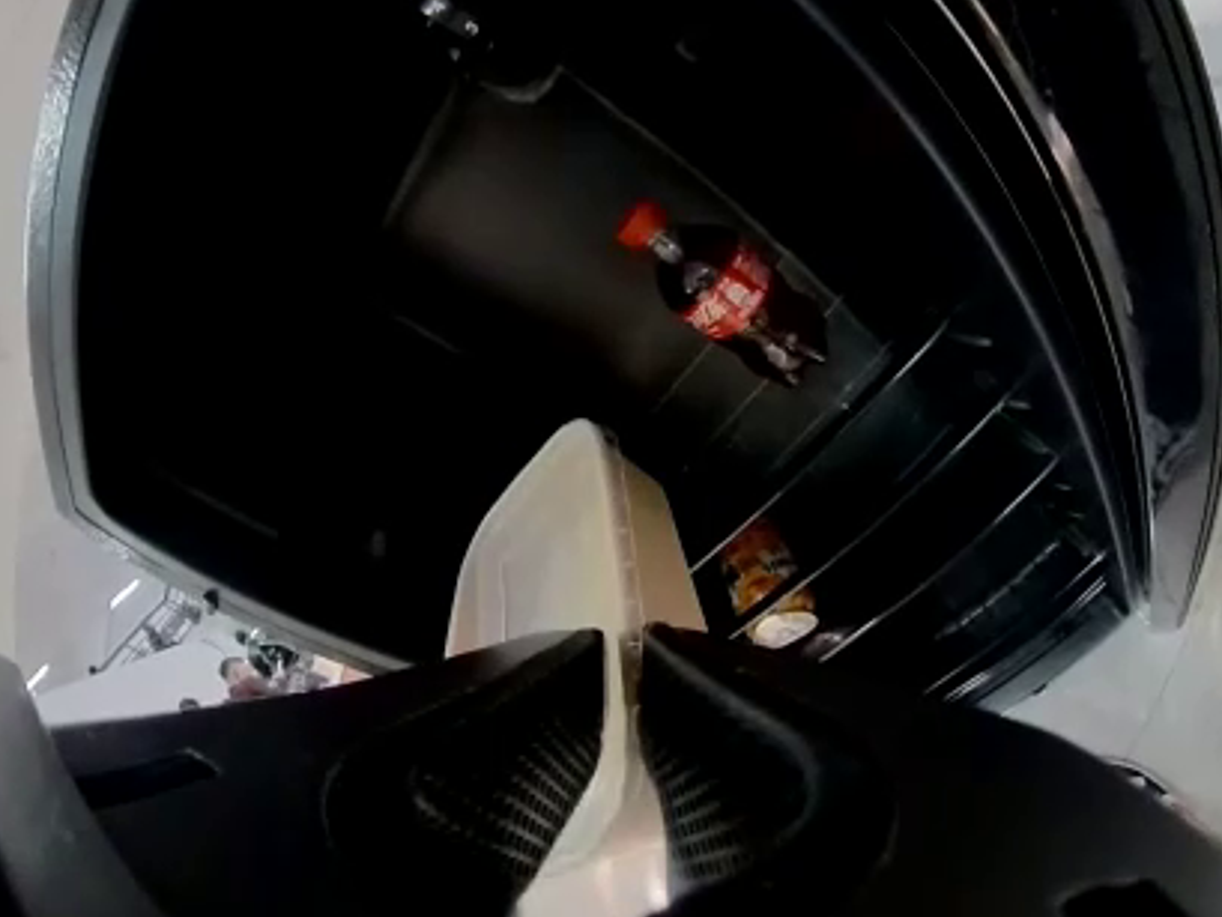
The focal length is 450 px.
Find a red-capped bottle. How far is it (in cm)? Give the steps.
Position in the image: (721, 285)
Endpoints: (697, 327), (753, 249)
Span in the image = √((753 − 697)² + (327 − 249)²) = 96 px
Real span ≈ 6.2 cm
Depth = focal length × real span ÷ span in the image = 450 × 6.2 ÷ 96 = 29.1 cm
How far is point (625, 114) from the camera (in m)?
0.38
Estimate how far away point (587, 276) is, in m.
0.46
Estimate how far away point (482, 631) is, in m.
0.18
